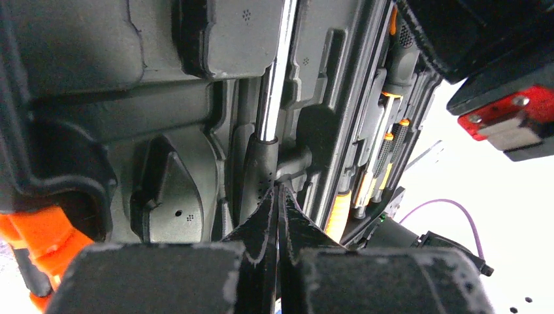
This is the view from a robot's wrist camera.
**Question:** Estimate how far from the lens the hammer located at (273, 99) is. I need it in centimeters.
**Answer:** Close to 12.6 centimeters.

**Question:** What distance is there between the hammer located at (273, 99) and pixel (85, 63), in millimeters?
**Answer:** Roughly 73 millimeters.

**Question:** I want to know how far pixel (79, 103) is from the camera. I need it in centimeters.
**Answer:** About 8.7 centimeters.

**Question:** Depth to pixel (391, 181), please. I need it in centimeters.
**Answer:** Pixel (391, 181) sits about 31.1 centimeters away.

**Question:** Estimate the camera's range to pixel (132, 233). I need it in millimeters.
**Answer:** It's roughly 120 millimeters from the lens.

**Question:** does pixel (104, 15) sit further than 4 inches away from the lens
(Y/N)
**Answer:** N.

